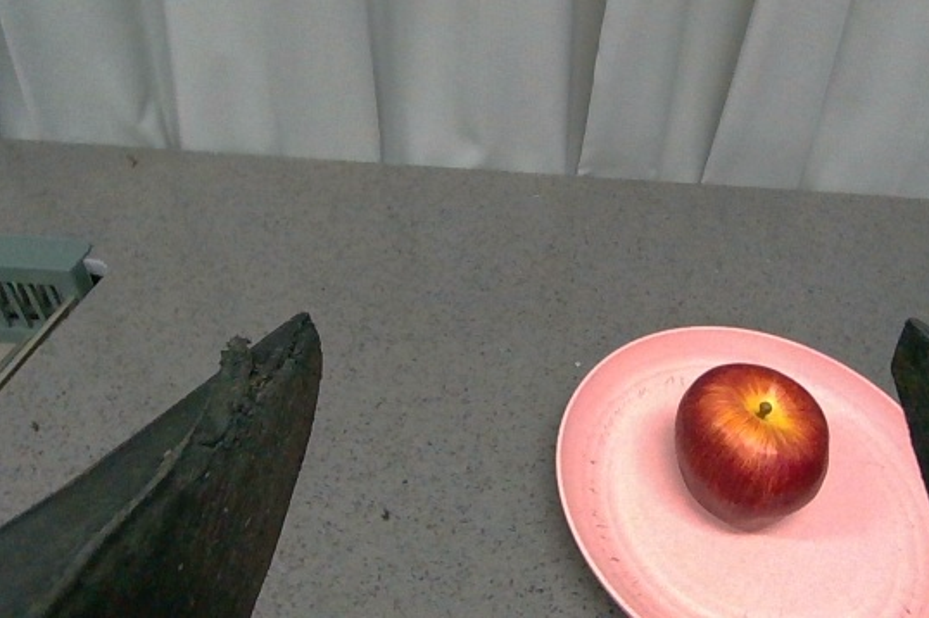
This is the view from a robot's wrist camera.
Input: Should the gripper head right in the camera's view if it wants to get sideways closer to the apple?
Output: yes
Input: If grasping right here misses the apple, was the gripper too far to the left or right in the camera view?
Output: left
